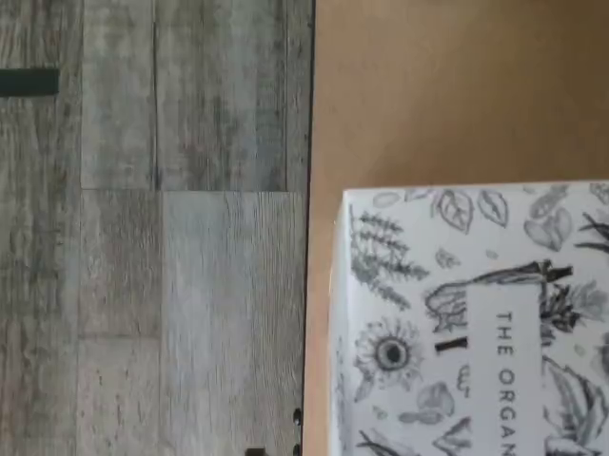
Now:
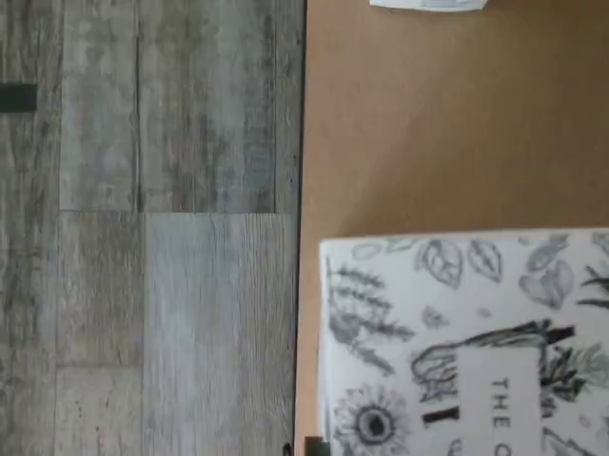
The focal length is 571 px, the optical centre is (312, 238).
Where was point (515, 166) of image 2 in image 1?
[517, 141]
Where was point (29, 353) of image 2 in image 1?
[53, 325]
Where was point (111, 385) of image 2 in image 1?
[131, 355]
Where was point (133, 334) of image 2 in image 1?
[151, 307]
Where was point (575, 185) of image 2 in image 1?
[575, 159]
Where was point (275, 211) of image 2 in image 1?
[286, 189]
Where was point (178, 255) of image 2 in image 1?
[193, 231]
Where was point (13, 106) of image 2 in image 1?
[37, 90]
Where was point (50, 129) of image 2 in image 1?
[72, 112]
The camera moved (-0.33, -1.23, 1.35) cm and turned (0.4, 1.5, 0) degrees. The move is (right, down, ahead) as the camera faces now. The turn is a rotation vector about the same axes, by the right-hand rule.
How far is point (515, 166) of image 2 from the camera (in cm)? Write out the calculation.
Match in image 1: (517, 141)
Lens distortion: small
Corrected for the turn = (517, 141) rotated by (-0.4, -1.5, 0) degrees = (500, 146)
Disparity in y = 146 - 166 = -20 px
Pixels from centre = 146 - 238 = -92 px
Depth = (focal length · move down - pixels from centre · move ahead) / disparity = (571 · (-1.23) - (-92) · 1.35) / (-20) = (-702.33 - (-124.2)) / (-20) = -578.13 / (-20) = 28.9 cm
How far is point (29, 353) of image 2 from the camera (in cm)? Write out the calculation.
Match in image 1: (53, 325)
Lens distortion: small
Corrected for the turn = (53, 325) rotated by (-0.4, -1.5, 0) degrees = (34, 330)
Disparity in y = 330 - 353 = -23 px
Pixels from centre = 330 - 238 = 92 px
Depth = (focal length · move down - pixels from centre · move ahead) / disparity = (571 · (-1.23) - 92 · 1.35) / (-23) = (-702.33 - 124.2) / (-23) = -826.53 / (-23) = 35.9 cm
